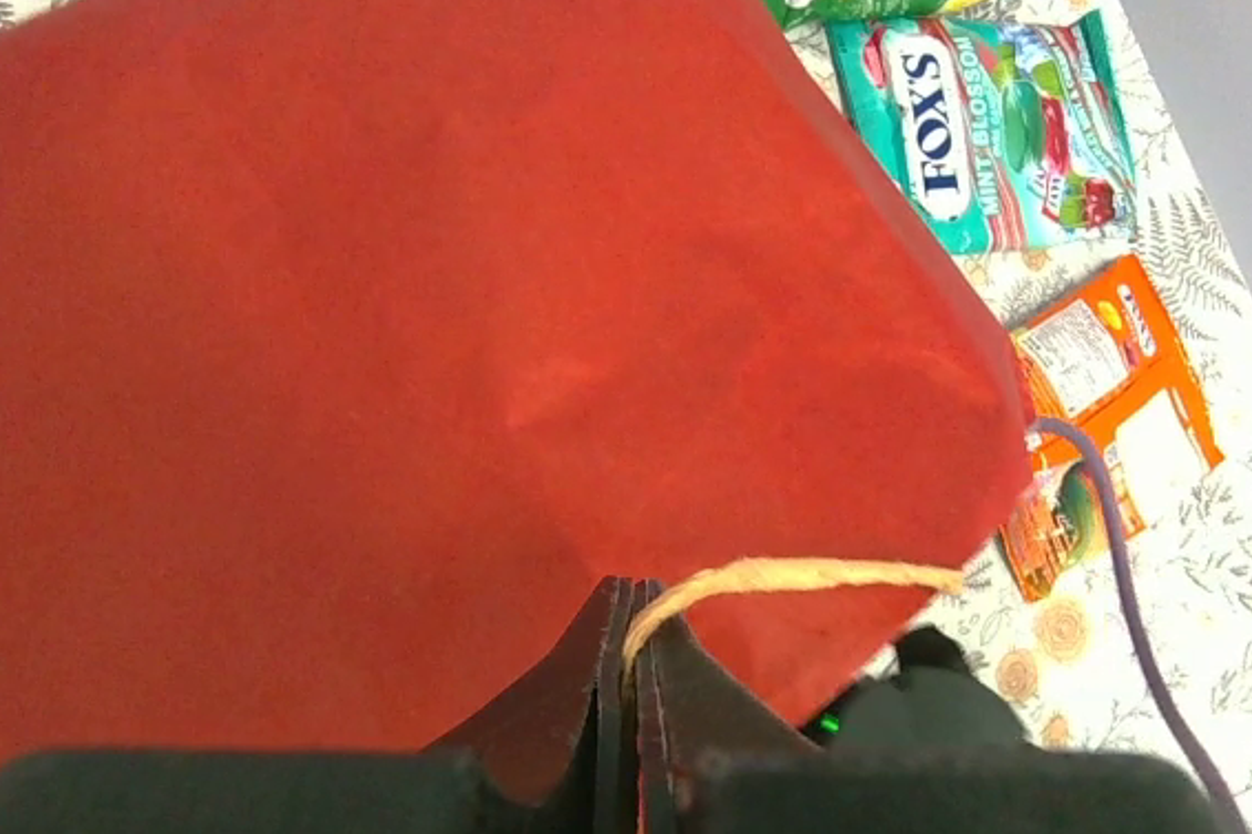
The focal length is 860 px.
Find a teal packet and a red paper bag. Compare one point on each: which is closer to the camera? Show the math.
Teal packet: pixel (994, 122), depth ≈ 45.5 cm
Red paper bag: pixel (401, 293), depth ≈ 19.4 cm
Comparison: 19.4 < 45.5
Answer: red paper bag
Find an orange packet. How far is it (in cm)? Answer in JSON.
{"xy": [1102, 359], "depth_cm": 45.9}
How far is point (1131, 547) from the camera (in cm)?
48.6
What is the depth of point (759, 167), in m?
0.21
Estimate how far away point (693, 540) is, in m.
0.19
